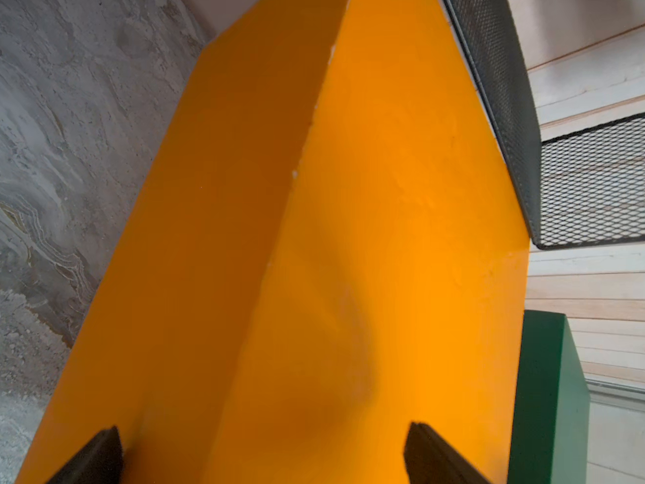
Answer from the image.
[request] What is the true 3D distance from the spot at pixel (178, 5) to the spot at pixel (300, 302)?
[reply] 39.1 cm
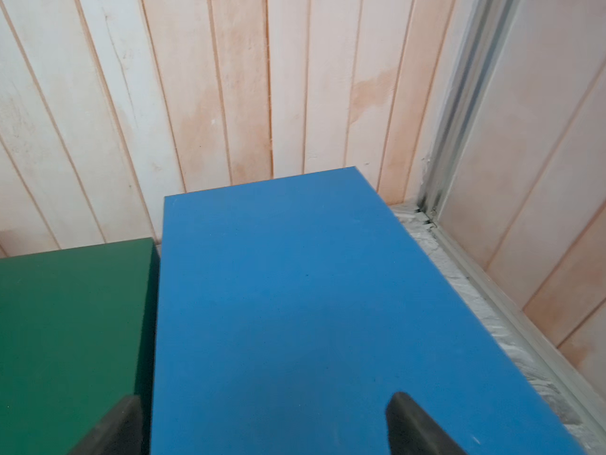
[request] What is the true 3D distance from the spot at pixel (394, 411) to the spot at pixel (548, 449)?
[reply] 17.6 cm
